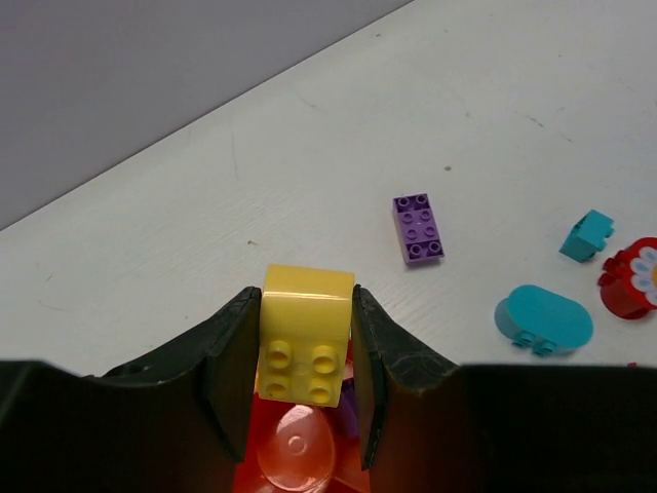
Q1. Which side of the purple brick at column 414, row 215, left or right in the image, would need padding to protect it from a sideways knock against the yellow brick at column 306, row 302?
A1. left

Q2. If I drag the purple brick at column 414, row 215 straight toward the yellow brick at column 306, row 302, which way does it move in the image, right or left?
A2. left

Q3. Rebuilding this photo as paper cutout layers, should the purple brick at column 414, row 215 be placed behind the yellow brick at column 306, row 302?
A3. yes

